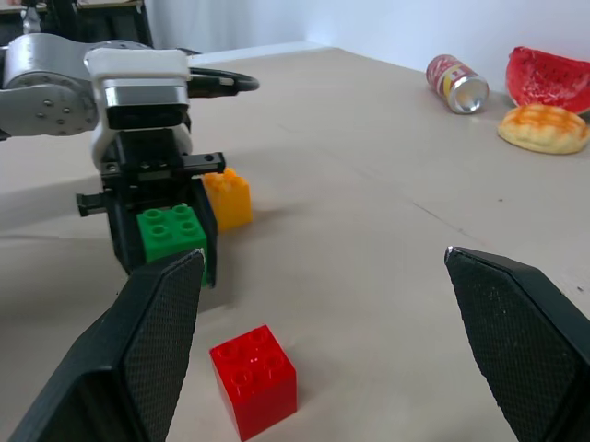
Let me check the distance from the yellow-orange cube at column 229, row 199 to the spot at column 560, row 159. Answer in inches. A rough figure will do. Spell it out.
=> Fifteen inches.
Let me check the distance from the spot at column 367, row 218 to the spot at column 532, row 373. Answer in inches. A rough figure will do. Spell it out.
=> Ten inches.
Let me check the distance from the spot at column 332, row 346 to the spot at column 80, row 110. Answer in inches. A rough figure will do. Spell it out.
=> Nine inches.
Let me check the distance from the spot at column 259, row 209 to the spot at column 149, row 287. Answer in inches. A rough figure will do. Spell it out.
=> Ten inches.
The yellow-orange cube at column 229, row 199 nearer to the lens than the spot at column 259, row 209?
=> Yep.
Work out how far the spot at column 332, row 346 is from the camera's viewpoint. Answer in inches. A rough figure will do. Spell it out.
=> Eight inches.
